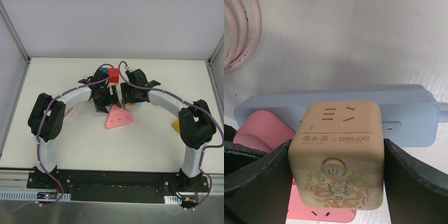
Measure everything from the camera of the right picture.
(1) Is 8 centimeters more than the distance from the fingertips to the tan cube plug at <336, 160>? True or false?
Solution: True.
